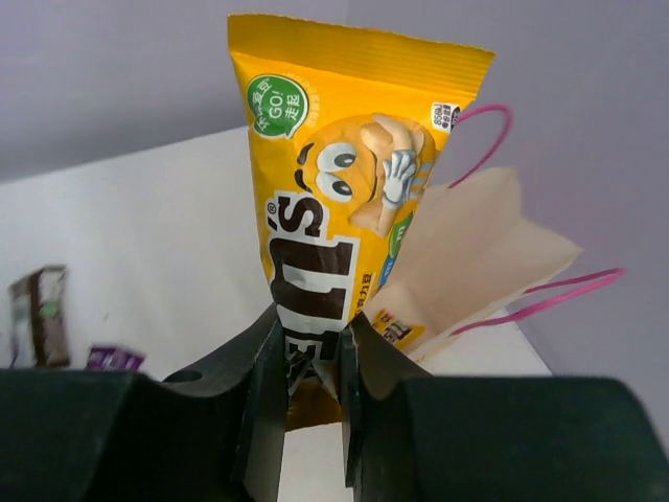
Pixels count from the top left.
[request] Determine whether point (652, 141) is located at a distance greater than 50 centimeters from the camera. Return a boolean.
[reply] False
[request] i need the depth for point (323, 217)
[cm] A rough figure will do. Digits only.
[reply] 10
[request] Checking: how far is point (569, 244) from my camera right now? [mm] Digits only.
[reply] 327
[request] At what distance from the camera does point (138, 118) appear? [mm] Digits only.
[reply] 631
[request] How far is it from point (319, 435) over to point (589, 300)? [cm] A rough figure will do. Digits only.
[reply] 35
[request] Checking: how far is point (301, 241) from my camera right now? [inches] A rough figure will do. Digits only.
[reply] 4
